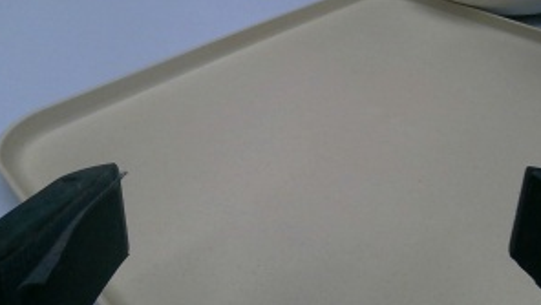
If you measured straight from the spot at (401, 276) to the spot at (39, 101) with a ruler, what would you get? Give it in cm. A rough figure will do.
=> 27
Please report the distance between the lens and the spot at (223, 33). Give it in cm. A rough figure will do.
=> 38
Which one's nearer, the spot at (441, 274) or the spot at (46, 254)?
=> spot at (46, 254)
